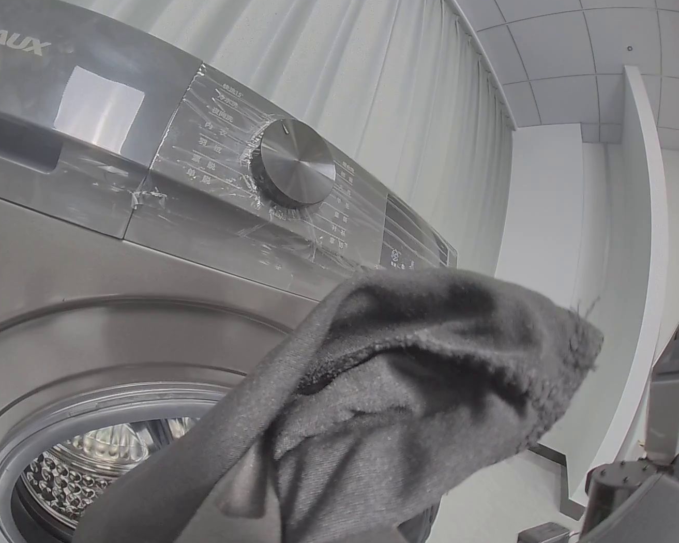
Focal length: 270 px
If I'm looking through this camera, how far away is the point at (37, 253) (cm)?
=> about 8.0 centimetres
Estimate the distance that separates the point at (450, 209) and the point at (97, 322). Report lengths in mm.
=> about 1605 millimetres
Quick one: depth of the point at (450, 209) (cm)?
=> about 147.4 centimetres
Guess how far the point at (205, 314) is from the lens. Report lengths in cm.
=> about 15.7 centimetres
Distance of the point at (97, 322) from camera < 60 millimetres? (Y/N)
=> N
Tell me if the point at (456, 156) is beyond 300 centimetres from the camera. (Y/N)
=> N
